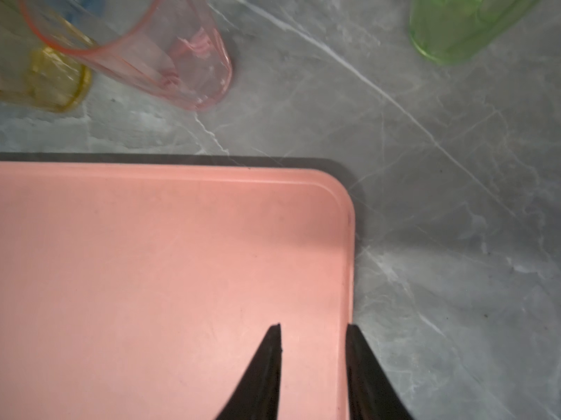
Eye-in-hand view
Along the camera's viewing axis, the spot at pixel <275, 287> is 7.4 in out.
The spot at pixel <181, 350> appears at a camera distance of 8.1 in.
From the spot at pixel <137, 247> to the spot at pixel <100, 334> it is 3.0 in.
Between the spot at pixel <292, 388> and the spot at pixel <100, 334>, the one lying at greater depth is the spot at pixel <100, 334>.
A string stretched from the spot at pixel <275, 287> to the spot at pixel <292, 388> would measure 2.8 in.
